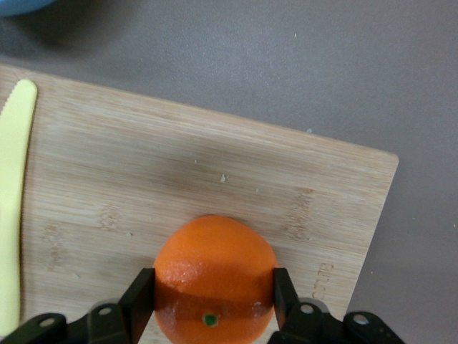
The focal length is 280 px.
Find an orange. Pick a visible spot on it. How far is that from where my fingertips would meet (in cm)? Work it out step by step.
Where the fingertips would meet: pixel (213, 280), depth ≈ 16.4 cm
Orange: pixel (213, 266), depth ≈ 13.9 cm
Ahead = object depth − fingertip depth = 13.9 − 16.4 = -2.5 cm
Right of the fingertips ≈ 0.1 cm
Down from the fingertips ≈ -1.6 cm
Distance = √(ahead² + right² + down²) = √((-2.5)² + 0.1² + (-1.6)²) = 3.0 cm
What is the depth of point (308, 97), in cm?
18.3
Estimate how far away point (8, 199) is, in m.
0.175
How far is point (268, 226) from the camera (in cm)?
18.9
